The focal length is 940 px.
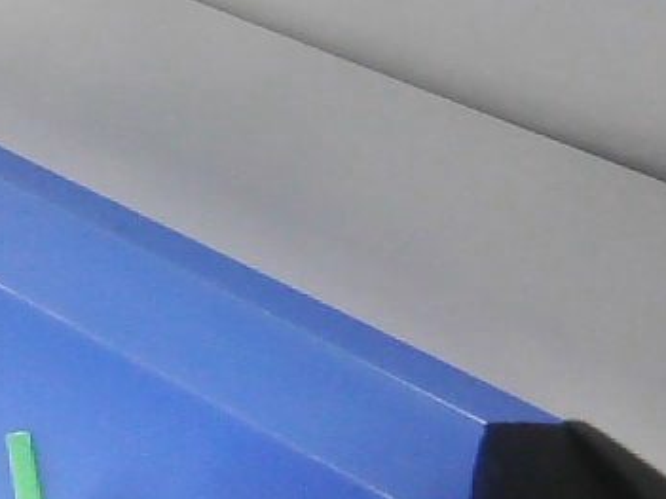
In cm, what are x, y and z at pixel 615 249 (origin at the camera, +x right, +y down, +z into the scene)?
(10.2, 0.0, 35.8)

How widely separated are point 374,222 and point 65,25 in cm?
17.2

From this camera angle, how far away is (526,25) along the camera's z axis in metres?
0.372

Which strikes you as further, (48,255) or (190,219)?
(190,219)

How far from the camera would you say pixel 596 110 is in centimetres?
37.8

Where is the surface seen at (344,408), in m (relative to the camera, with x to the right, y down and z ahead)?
(0.003, 0.040, 0.237)

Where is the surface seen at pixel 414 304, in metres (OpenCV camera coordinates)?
(0.026, 0.018, 0.310)

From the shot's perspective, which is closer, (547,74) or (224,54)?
(547,74)

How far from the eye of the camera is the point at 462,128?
403 mm

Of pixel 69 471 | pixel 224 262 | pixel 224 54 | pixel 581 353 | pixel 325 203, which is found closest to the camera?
pixel 69 471

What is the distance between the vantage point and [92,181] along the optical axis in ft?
1.058

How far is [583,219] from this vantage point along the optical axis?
0.368 meters

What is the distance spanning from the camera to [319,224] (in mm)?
332

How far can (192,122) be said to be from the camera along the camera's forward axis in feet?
1.203

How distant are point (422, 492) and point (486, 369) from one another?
0.066m

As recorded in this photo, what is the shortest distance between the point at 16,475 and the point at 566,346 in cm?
17.5

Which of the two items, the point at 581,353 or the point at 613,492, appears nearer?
the point at 613,492

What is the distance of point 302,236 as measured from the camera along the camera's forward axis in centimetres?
32.5

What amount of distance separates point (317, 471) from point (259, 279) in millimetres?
51

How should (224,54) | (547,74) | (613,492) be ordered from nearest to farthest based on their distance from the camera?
(613,492) → (547,74) → (224,54)

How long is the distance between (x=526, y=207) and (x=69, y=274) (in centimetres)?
18.4

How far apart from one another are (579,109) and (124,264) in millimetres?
209

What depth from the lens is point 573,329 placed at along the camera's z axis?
318mm
